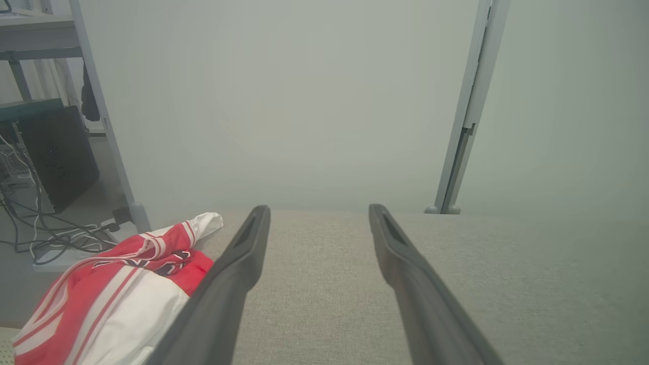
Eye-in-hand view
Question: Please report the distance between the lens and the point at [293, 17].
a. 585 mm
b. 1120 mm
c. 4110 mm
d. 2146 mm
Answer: a

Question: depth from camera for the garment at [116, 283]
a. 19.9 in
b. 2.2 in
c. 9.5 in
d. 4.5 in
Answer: c

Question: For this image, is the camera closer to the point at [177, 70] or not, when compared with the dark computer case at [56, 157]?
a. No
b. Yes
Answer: b

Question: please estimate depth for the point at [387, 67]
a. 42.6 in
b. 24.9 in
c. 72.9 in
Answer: b

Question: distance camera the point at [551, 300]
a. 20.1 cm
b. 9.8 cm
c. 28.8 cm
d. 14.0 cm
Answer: c

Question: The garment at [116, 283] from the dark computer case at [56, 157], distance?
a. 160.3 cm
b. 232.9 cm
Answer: a

